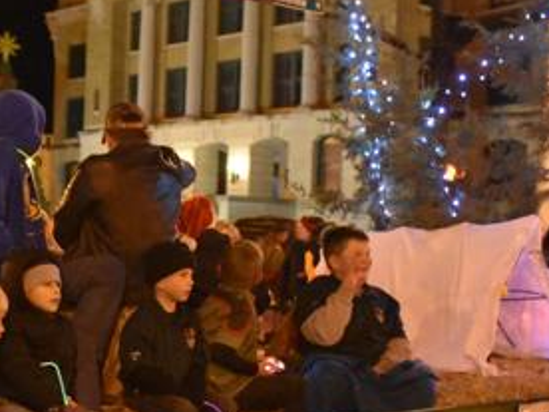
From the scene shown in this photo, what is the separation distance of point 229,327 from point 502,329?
2.98 metres

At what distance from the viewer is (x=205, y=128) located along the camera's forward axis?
5322 cm

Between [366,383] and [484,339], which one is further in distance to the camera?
[484,339]

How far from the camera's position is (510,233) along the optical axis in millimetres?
8102

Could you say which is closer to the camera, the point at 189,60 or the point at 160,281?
the point at 160,281

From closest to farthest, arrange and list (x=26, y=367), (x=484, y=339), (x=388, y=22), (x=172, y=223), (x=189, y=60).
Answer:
(x=26, y=367)
(x=172, y=223)
(x=484, y=339)
(x=388, y=22)
(x=189, y=60)

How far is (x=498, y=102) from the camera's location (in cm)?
1869

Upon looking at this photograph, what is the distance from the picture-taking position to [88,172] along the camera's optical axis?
20.8ft

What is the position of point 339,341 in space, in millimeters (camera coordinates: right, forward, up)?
(342, 6702, -718)

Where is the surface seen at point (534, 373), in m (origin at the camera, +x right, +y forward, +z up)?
(1.58, 7.79, -1.02)

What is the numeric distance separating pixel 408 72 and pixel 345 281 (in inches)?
379

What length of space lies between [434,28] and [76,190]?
8.73 m

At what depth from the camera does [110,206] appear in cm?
629

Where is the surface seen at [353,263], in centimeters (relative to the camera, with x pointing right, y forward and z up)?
(42, 678, -31)

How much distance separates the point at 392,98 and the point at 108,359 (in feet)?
30.4

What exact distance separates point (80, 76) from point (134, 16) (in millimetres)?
7840

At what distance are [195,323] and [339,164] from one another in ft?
130

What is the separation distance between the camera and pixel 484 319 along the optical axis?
7.95m

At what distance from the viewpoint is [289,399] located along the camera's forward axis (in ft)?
21.4

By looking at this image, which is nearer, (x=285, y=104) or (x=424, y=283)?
(x=424, y=283)

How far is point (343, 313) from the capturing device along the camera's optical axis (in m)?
6.73

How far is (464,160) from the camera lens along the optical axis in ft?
46.0

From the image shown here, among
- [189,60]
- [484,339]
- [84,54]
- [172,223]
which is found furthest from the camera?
[84,54]
